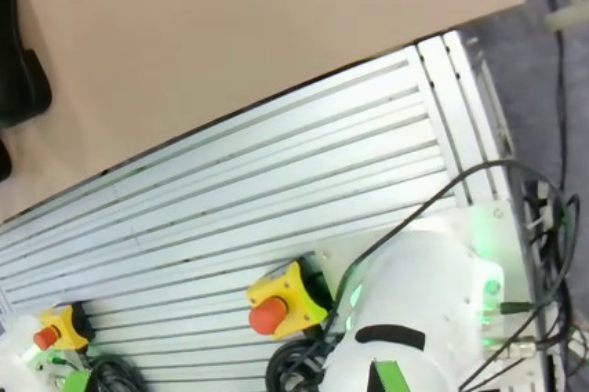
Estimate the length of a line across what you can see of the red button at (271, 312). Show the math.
True size ≈ 4.8 cm
Endpoints: (254, 329), (283, 301)
Apparent size = √((283 − 254)² + (329 − 301)²) = 40 px
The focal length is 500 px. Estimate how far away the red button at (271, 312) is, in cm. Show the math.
Distance from the camera = focal length × true size / apparent size = 500 × 4.8 / 40 = 60.0 cm
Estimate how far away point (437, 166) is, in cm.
50.8
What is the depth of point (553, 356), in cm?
54.2
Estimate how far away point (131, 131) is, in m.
0.52
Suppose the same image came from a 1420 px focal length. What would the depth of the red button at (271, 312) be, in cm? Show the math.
Distance from the camera = focal length × true size / apparent size = 1420 × 4.8 / 40 = 170.4 cm
